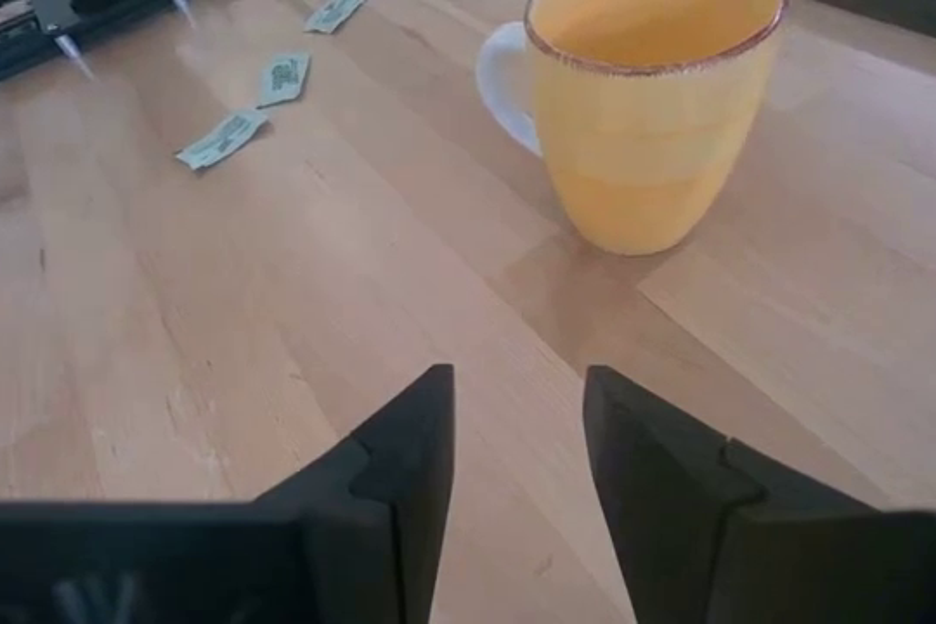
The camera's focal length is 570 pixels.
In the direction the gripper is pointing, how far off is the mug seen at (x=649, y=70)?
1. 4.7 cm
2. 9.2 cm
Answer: 2
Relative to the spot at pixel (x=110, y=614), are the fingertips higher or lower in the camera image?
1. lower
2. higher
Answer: 2
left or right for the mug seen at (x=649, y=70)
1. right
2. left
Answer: 1
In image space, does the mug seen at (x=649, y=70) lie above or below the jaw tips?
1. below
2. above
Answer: 2
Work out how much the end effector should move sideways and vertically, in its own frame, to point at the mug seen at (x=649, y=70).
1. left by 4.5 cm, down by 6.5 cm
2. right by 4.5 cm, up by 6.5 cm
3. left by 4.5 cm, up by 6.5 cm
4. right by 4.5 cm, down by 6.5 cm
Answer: 2
